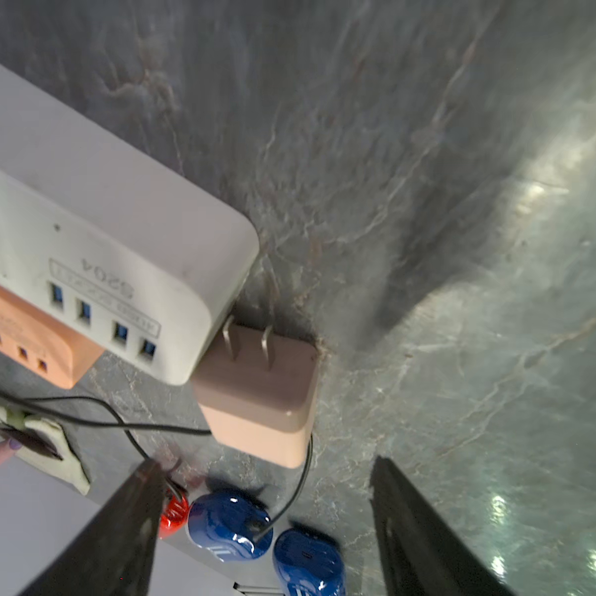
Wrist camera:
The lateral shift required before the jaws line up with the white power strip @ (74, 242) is 1.8 inches to the left.
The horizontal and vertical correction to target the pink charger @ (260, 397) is 0.1 inches to the left and 0.4 inches up.
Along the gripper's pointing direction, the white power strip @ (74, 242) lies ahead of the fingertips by 0.6 inches.
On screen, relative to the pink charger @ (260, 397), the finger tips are lower.
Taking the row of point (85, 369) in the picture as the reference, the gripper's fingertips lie below it.
